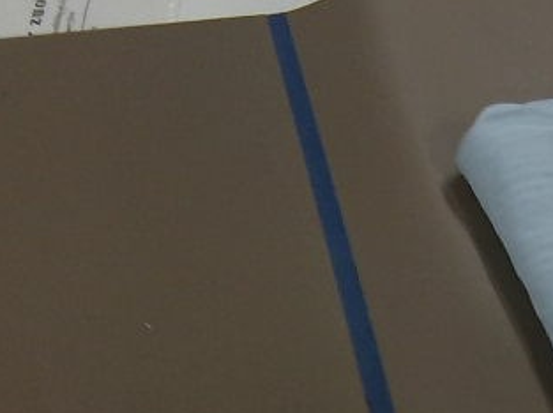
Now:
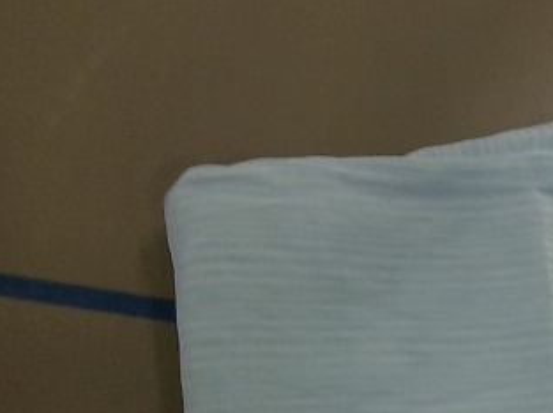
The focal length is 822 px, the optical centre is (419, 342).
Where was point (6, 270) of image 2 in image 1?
out of view
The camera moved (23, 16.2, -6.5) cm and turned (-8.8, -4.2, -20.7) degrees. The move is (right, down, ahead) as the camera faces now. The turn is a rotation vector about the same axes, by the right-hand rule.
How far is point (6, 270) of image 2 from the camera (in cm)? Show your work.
Match in image 1: out of view, so can't triangulate
Estimated depth: about 35.1 cm
